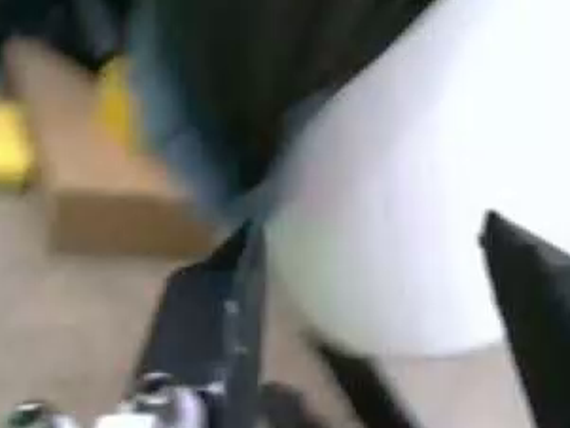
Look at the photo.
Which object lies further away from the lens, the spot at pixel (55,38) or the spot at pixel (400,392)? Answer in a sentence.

The spot at pixel (55,38), it's more distant.

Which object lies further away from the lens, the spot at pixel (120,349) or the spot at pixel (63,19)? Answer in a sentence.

The spot at pixel (63,19), it's more distant.

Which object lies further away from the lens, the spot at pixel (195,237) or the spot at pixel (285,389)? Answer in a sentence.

The spot at pixel (195,237), it's more distant.

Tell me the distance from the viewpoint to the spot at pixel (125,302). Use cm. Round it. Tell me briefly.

Looks like 64 centimeters.

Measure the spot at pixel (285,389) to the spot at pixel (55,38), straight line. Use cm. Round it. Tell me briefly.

Around 47 centimeters, point to point.

